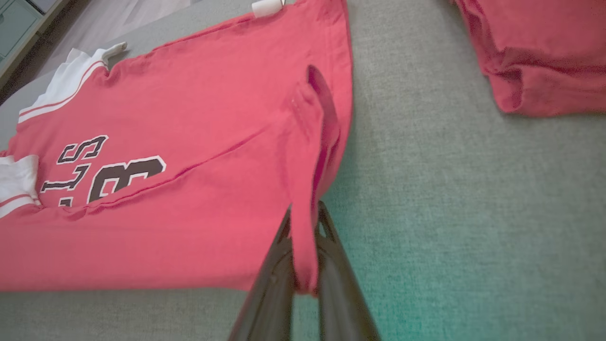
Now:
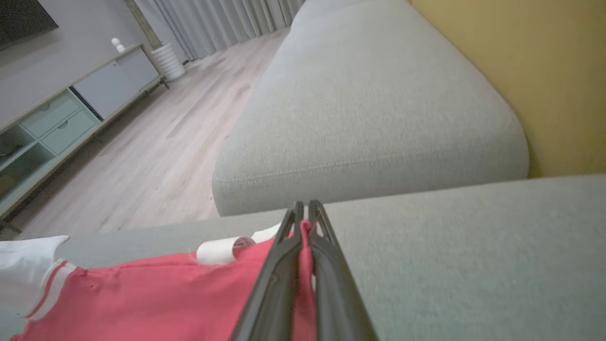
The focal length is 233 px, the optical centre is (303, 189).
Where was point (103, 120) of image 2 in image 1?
[44, 14]
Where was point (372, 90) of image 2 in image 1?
out of view
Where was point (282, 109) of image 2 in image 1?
out of view
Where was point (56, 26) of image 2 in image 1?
out of view
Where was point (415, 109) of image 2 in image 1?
out of view
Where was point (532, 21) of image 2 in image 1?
out of view
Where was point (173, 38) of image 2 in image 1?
out of view
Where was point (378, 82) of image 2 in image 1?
out of view
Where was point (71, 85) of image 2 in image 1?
out of view
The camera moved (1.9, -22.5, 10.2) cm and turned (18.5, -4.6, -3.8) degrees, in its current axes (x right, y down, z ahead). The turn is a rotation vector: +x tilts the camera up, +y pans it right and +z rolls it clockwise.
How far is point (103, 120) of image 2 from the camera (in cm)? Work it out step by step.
Match in image 1: (44, 14)
Lens distortion: too large to triangulate
Depth ≈ 187.4 cm
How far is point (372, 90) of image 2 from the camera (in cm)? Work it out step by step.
Match in image 1: out of view, so can't triangulate
Depth ≈ 43.4 cm
